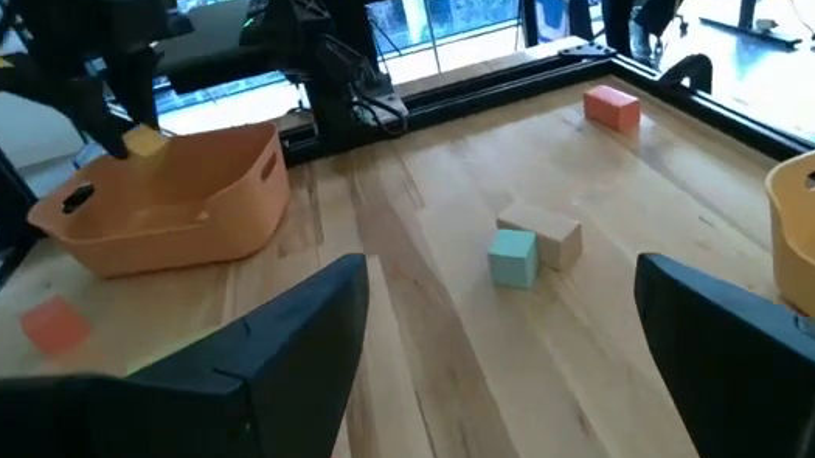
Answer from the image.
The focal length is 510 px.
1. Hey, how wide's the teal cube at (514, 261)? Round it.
3 centimetres
